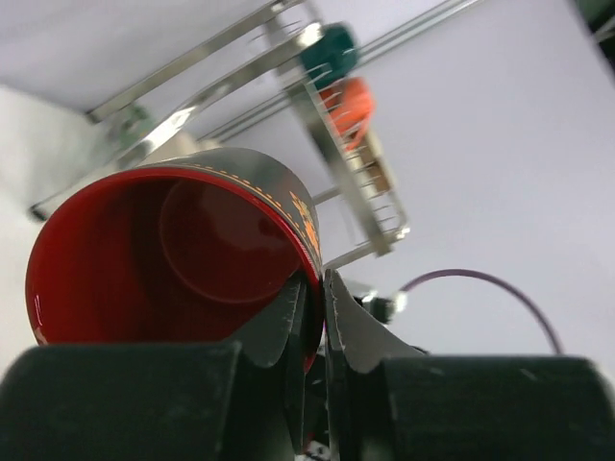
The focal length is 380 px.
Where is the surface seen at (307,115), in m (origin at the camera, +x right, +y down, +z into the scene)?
(-0.005, -0.141, 0.459)

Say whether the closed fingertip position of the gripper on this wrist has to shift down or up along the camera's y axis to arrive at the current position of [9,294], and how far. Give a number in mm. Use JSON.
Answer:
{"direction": "down", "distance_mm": 47}

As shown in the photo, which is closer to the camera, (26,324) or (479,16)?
(26,324)

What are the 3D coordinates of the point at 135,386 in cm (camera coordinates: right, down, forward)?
(-1.5, 1.3, 3.2)

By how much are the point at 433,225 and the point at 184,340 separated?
2.470ft

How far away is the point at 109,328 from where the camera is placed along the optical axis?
0.157 m

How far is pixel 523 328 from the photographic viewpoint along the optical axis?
818mm

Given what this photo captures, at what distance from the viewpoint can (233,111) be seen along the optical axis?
0.887 metres

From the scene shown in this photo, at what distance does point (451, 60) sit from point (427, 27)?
9.4 cm

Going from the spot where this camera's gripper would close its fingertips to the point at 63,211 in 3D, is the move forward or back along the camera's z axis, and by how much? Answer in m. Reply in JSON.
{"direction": "back", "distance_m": 0.026}

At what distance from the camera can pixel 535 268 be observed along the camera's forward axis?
2.650ft

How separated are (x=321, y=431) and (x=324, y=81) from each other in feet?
1.534

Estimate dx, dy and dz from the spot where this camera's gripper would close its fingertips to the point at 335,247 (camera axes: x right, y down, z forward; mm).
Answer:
(55, 19, 746)

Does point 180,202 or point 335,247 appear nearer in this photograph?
point 180,202

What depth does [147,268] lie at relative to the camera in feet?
0.598

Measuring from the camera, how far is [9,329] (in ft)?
1.223

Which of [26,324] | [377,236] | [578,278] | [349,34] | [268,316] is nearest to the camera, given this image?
[268,316]

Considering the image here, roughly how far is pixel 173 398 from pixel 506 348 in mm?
940

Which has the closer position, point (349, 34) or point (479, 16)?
point (349, 34)

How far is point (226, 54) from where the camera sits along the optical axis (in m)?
0.676

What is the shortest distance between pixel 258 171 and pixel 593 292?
90.1cm

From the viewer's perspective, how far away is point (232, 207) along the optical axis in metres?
0.203

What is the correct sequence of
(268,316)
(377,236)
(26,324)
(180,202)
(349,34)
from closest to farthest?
(268,316) < (180,202) < (26,324) < (349,34) < (377,236)

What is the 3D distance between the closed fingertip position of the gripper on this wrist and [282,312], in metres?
0.052

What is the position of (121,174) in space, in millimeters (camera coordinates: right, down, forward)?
(-61, -18, 120)

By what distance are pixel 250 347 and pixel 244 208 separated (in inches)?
5.27

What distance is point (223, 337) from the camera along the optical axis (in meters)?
0.184
